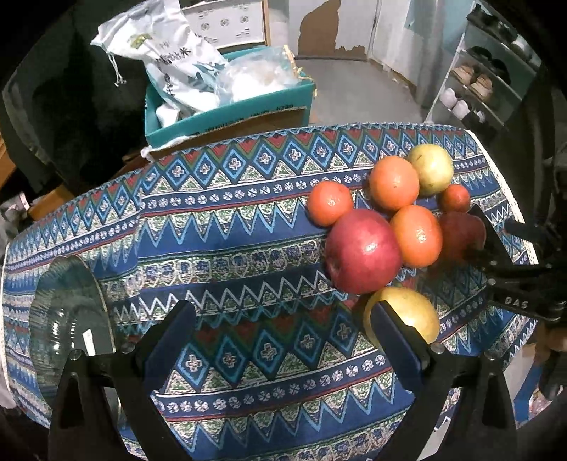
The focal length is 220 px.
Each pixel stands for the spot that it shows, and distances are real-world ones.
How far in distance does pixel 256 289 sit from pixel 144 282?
0.112 m

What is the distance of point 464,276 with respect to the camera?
209mm

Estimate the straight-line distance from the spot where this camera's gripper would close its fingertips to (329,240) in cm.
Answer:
7.4

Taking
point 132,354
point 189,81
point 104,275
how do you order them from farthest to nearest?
point 189,81, point 104,275, point 132,354

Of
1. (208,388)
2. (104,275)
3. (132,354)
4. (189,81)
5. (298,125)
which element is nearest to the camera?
(132,354)

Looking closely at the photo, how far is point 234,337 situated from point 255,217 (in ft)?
0.404

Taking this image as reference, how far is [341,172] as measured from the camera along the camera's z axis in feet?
0.837

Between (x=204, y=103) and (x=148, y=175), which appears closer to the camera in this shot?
(x=148, y=175)

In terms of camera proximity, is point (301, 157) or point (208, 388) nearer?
point (208, 388)

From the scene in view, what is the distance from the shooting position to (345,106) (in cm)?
89.0

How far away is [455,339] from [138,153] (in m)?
0.935

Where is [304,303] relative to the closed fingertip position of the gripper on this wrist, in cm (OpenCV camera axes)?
(2.2, 2.6, 7.0)

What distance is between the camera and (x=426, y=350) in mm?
63

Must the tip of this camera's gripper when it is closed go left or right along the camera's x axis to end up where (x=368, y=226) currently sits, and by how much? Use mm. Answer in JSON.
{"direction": "right", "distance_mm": 68}

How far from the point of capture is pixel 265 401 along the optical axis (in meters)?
0.154

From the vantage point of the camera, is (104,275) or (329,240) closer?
(329,240)

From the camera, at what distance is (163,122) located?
1.233 feet

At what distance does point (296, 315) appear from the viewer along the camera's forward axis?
0.195m

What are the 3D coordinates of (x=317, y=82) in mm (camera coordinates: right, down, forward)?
(200, -885, 985)

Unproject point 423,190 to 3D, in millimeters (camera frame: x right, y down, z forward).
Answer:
(178, -61, 228)

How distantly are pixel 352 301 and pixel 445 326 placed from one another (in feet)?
0.409

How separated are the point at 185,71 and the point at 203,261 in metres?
0.387

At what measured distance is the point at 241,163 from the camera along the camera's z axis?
0.810ft

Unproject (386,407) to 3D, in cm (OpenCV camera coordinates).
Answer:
(10.2, 16.4, 14.6)

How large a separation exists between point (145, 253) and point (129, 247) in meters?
0.052

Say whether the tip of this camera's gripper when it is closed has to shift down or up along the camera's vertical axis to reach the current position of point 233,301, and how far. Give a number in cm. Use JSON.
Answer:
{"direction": "down", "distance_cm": 2.3}

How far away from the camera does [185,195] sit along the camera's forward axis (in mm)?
224
